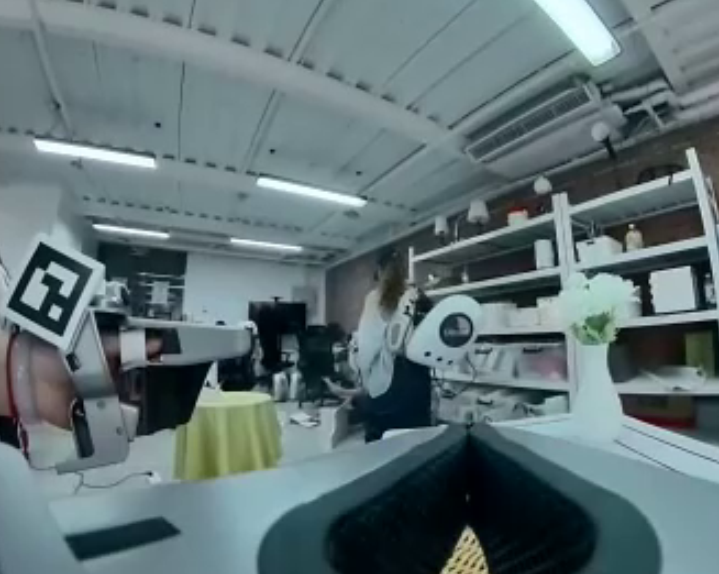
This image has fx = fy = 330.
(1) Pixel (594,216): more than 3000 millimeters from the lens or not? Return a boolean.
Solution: false
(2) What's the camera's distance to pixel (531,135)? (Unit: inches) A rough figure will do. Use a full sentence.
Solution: From the viewpoint of this photo, pixel (531,135) is 90 inches away.
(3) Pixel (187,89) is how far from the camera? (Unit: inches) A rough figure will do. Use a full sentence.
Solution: The distance between the lens and pixel (187,89) is 99 inches.
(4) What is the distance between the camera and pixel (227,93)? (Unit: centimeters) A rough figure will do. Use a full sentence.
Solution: Pixel (227,93) lies at roughly 258 centimeters from the camera.
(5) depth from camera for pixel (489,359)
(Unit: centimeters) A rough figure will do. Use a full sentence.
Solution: The z-distance from the camera to pixel (489,359) is 266 centimeters.
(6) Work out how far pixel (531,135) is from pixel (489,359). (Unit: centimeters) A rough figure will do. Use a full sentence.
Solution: The distance from pixel (531,135) to pixel (489,359) is 196 centimeters.
